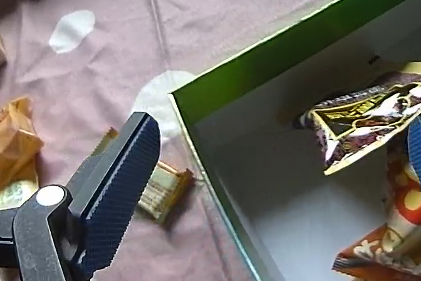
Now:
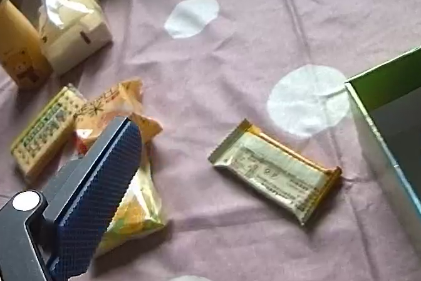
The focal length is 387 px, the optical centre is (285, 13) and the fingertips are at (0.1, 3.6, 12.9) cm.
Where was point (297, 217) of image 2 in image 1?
[155, 218]
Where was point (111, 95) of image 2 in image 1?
[3, 115]
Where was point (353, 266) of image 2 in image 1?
[207, 261]
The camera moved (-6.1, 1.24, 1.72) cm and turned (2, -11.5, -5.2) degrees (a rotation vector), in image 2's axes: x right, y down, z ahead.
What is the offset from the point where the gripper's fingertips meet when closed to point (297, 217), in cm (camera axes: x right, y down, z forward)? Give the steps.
Same point in image 1: (155, 218)
Lens distortion: too large to triangulate
Depth ~ 21.4 cm
Right of the camera ~ 0.8 cm
Down from the camera ~ 12.6 cm
Offset = (right, down, depth) - fingertips = (0.8, 12.6, 21.4) - (0.1, 3.6, 12.9) = (0.7, 9.0, 8.5) cm
If I closed now, would that point be between the fingertips? no
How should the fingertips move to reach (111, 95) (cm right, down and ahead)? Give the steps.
Same point in image 1: (3, 115)
Lens distortion: too large to triangulate
Depth ~ 32.5 cm
Right of the camera ~ -16.0 cm
Down from the camera ~ 7.6 cm
Offset = (right, down, depth) - fingertips = (-16.0, 7.6, 32.5) - (0.1, 3.6, 12.9) = (-16.1, 4.0, 19.6) cm
If I closed now, would that point be between the fingertips? no
